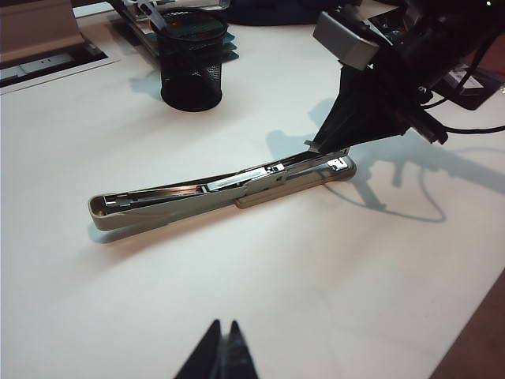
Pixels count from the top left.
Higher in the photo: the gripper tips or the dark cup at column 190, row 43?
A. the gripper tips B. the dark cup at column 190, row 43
B
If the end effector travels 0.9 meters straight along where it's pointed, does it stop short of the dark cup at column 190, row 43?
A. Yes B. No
B
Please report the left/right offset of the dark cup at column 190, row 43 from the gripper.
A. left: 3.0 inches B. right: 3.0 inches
A
